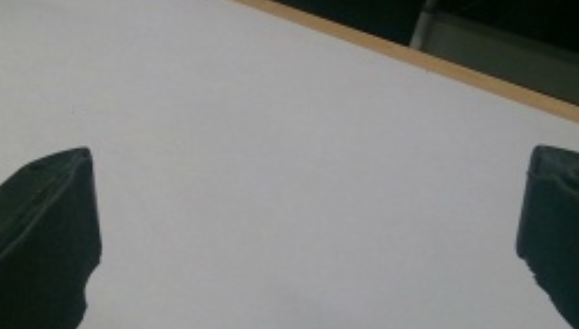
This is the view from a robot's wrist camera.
nearer the camera? the surface at x=133, y=246 or the surface at x=47, y=117
Answer in a sentence. Answer: That's the surface at x=133, y=246.
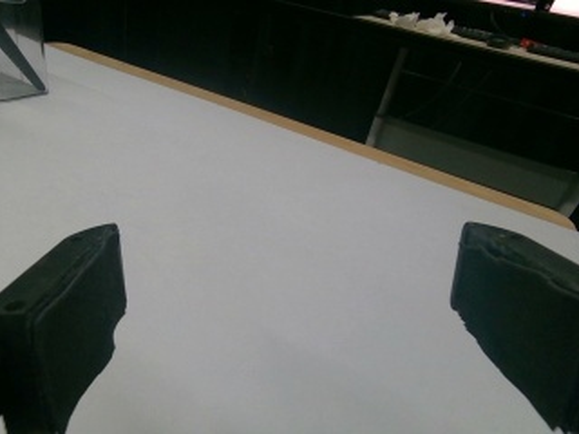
nearer the camera? the surface at x=248, y=170 or the surface at x=482, y=102
Answer in a sentence. Answer: That's the surface at x=248, y=170.
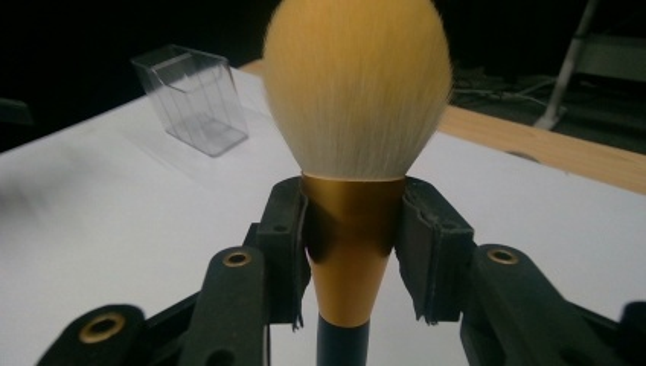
nearer the camera? the surface at x=642, y=197 or the surface at x=172, y=48
Answer in a sentence. Answer: That's the surface at x=642, y=197.
